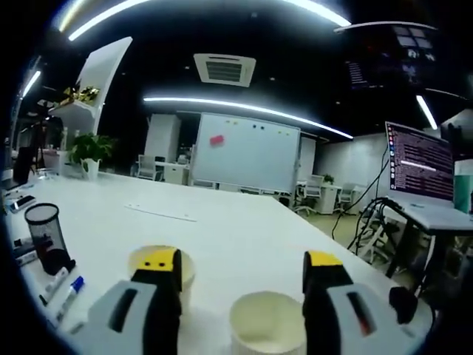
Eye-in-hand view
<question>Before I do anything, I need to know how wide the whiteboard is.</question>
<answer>59 cm</answer>
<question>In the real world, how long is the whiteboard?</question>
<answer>89 cm</answer>
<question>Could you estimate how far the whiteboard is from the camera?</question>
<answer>130 cm</answer>
